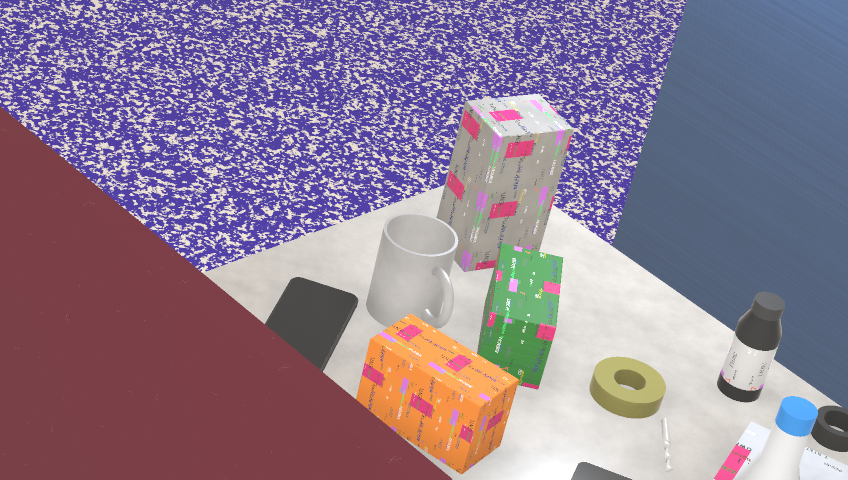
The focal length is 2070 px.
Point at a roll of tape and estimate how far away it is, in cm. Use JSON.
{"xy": [624, 397], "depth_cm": 197.2}
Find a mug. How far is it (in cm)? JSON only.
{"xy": [413, 271], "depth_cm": 198.1}
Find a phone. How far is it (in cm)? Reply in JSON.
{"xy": [312, 318], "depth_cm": 199.4}
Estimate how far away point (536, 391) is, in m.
1.98
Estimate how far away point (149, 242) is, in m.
1.16
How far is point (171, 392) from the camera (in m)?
1.16
